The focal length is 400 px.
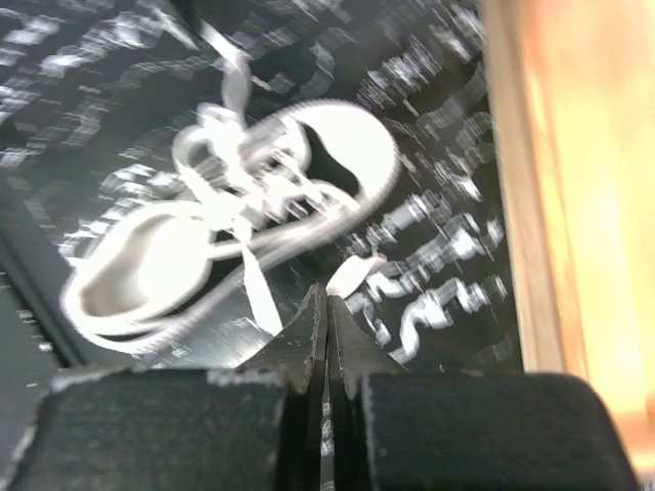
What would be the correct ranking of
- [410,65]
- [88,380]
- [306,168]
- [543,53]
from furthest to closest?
[410,65], [543,53], [306,168], [88,380]

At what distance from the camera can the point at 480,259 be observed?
32.4 centimetres

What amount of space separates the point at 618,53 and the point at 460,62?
147mm

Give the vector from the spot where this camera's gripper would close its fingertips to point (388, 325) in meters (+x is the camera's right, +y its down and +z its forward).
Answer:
(0.046, 0.039, 0.160)

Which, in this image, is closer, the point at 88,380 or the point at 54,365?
the point at 88,380

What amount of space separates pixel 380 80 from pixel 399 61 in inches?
0.98

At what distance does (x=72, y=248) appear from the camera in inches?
11.52

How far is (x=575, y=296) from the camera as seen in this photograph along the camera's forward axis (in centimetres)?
27.2

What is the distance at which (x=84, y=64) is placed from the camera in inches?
12.26

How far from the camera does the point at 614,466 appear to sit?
0.097ft

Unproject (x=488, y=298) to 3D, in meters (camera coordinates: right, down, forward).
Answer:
(0.126, 0.039, 0.320)

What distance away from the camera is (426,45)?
0.344m

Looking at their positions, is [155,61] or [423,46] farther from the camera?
[423,46]

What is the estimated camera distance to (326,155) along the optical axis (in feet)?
0.914

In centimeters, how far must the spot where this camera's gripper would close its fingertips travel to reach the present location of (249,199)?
11.5

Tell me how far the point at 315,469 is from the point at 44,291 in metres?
0.306

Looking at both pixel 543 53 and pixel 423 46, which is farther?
pixel 423 46

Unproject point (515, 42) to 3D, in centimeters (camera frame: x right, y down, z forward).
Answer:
(14.1, -16.0, 30.5)

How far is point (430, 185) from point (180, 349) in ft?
0.758

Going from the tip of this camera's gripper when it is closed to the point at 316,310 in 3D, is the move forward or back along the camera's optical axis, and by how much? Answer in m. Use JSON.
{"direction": "back", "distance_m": 0.029}

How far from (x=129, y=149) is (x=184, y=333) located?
0.484 ft

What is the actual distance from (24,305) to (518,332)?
0.373 m

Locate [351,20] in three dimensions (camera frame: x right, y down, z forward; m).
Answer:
(0.017, -0.195, 0.340)

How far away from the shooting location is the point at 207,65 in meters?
0.321

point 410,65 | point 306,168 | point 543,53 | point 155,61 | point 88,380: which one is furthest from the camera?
point 410,65

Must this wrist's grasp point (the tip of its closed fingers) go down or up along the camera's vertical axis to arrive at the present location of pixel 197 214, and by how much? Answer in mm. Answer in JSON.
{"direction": "up", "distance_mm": 40}

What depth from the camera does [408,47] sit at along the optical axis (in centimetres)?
34.2
